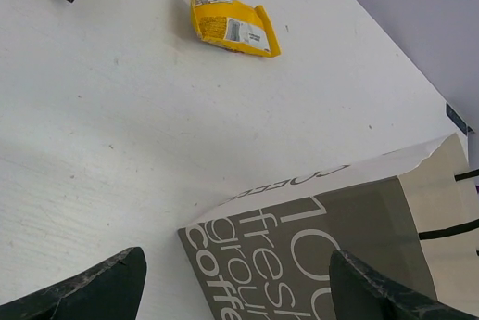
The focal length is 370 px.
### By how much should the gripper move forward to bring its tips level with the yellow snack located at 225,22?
309 mm

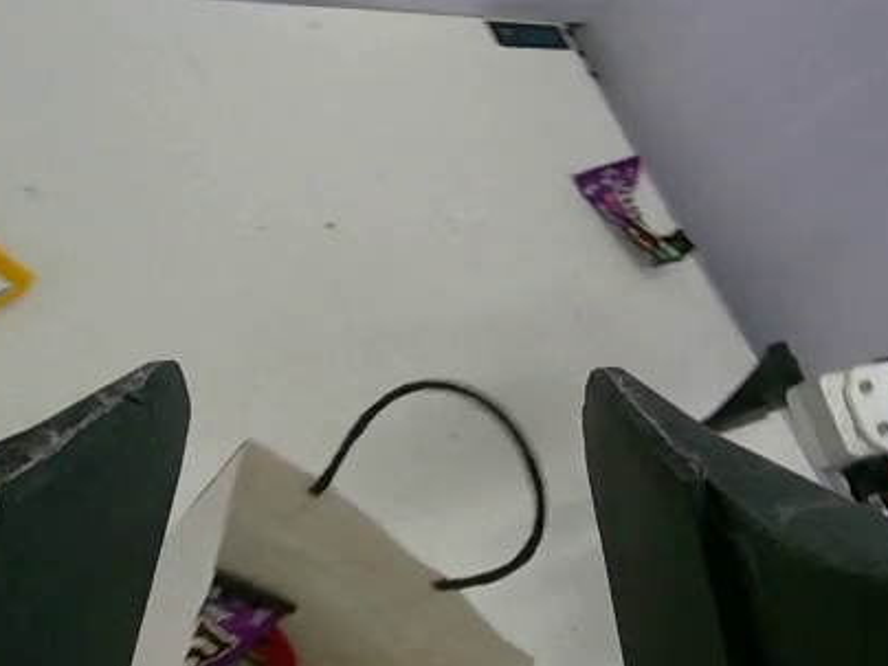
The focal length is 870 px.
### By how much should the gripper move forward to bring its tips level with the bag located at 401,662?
25 mm

